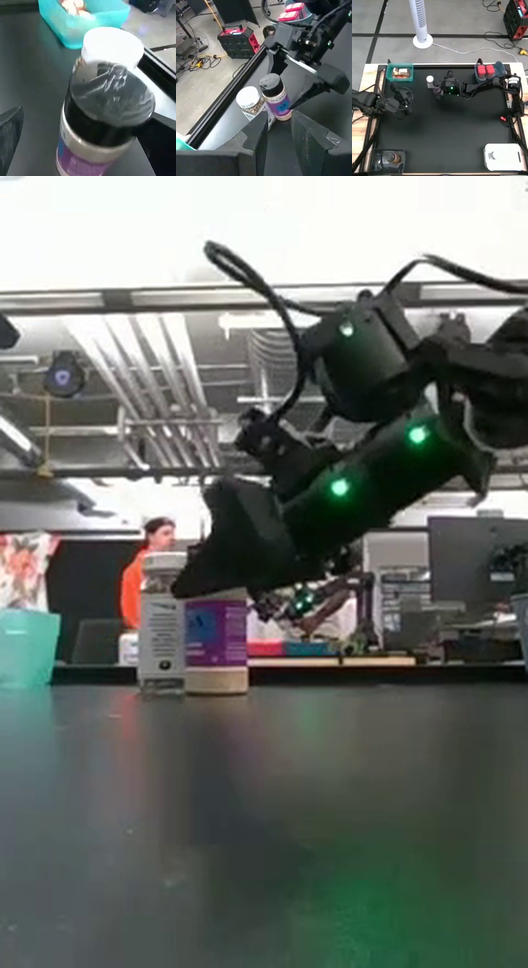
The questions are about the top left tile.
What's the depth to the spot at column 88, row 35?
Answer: 12.6 cm
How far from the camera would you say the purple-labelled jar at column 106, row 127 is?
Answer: 7.2 cm
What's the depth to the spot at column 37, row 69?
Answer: 24.0 cm
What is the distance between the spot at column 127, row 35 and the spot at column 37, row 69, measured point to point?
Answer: 15.5 cm
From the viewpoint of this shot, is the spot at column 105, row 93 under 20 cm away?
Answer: yep
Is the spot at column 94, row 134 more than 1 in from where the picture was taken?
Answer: yep
